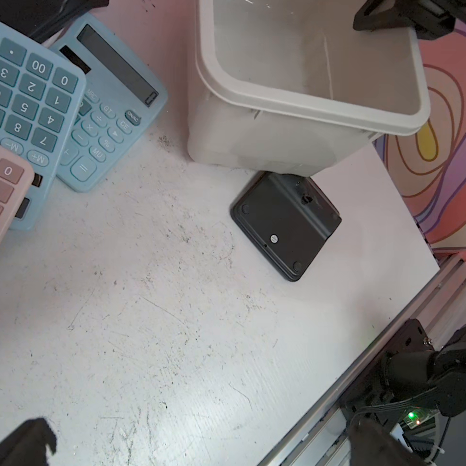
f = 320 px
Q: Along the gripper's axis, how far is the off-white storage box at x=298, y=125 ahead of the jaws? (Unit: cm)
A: 26.1
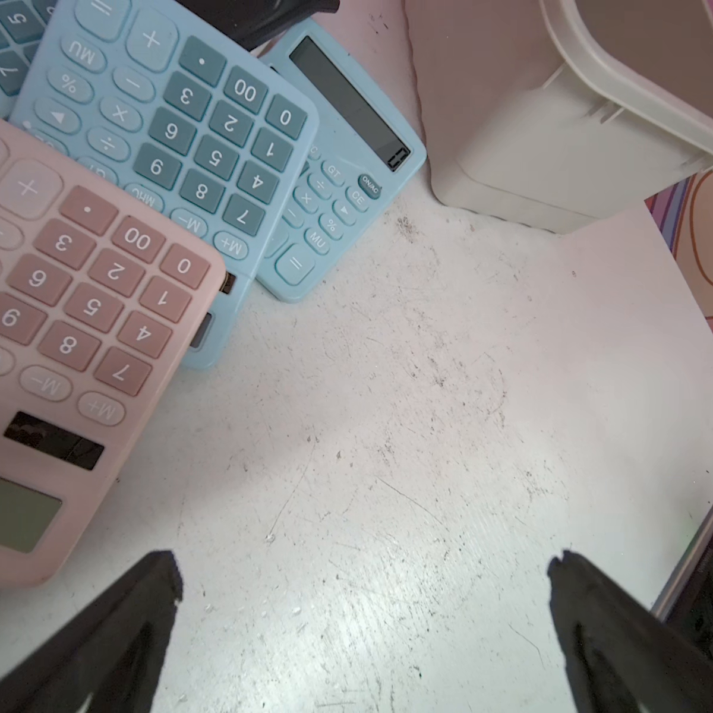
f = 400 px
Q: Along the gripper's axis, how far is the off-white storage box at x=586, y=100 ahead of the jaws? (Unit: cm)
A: 20.1
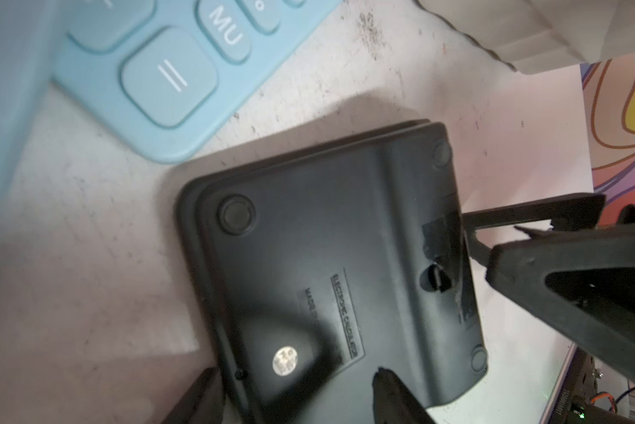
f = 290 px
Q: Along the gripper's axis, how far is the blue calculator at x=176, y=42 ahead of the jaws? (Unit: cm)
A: 2.4
